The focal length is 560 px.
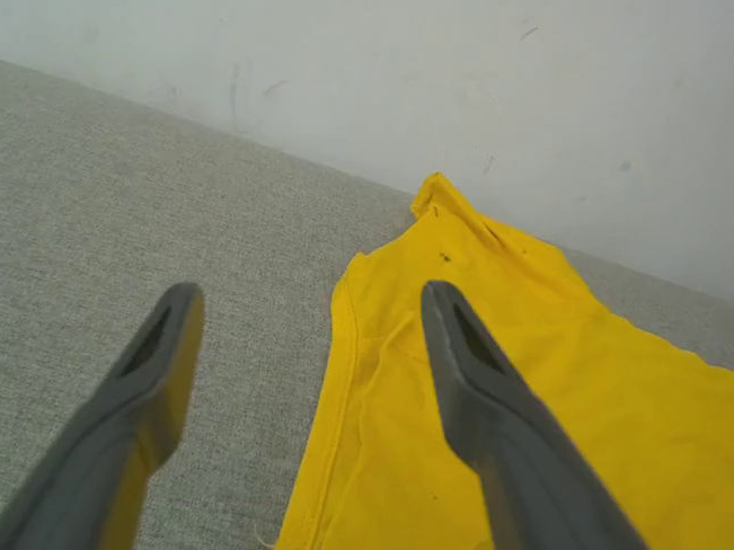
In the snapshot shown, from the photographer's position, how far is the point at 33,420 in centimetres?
18.9

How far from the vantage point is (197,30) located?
48.6 centimetres

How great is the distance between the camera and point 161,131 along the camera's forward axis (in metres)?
0.366

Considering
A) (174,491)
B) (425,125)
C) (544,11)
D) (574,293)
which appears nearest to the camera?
(174,491)

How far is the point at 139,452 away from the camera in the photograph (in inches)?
2.76

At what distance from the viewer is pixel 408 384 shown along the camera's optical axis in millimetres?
250

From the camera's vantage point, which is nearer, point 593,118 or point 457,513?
point 457,513

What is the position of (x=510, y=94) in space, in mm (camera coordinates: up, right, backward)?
(167, 132, -509)

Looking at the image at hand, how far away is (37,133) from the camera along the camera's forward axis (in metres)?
0.318

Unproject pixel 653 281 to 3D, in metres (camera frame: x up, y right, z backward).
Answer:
(-0.004, 0.197, -0.397)

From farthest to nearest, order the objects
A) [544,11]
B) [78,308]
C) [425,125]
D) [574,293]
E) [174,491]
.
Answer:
[425,125]
[544,11]
[574,293]
[78,308]
[174,491]

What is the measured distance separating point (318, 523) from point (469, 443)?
0.423ft

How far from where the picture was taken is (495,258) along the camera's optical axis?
0.360 m

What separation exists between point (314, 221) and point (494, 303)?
11.4cm

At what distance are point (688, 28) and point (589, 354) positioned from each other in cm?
33.2

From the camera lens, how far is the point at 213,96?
52.7 cm

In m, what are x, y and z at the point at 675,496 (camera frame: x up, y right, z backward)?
(-0.094, 0.132, -0.254)

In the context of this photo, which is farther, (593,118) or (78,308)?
(593,118)

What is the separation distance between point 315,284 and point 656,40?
0.388m

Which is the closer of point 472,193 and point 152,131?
point 152,131

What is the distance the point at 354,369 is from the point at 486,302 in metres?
0.105

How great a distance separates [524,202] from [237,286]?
0.400m

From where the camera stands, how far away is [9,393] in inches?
7.58
